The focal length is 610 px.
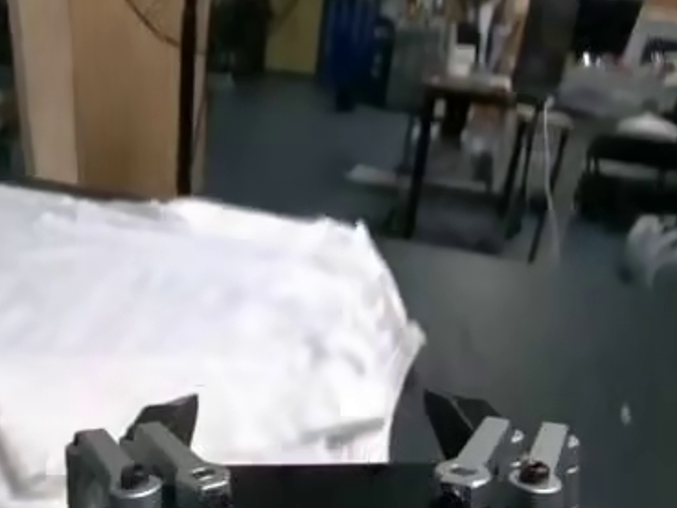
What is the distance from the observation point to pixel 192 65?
55.59 inches

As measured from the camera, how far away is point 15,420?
287 millimetres

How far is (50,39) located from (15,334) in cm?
105.1

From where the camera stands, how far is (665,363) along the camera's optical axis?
16.99 inches

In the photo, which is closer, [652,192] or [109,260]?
[109,260]

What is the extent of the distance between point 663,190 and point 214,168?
2624mm

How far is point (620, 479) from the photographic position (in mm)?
319

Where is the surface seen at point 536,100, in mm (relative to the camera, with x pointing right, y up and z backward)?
(454, 356, -1451)

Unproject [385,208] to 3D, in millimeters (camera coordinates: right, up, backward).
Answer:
(240, 239, -3253)

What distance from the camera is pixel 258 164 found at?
373.9 cm

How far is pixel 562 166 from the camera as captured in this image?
1594 mm

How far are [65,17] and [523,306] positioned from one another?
50.15 inches

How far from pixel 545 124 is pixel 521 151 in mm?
2120

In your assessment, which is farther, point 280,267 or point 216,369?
point 280,267

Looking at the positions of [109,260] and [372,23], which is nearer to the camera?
[109,260]

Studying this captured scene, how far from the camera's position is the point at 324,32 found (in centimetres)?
653.3

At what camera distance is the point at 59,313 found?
38.4 centimetres

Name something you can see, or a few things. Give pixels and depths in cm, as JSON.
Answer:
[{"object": "shirt", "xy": [45, 321], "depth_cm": 37.3}]
